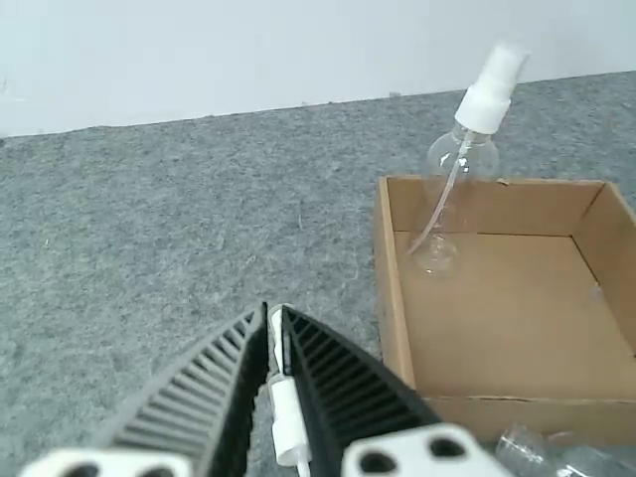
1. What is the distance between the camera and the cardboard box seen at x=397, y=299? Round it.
Roughly 26 centimeters from the viewpoint.
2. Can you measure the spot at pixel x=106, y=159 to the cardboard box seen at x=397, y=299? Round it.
Best guess: 34 centimeters.
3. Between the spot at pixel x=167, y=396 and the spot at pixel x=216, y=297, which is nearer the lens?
The spot at pixel x=167, y=396 is nearer the lens.
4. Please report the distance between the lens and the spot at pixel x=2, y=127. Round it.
It's roughly 50 centimeters from the lens.
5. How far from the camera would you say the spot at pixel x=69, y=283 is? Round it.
Roughly 33 centimeters.
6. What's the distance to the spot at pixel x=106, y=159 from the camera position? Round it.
The camera is 45 centimeters from the spot at pixel x=106, y=159.
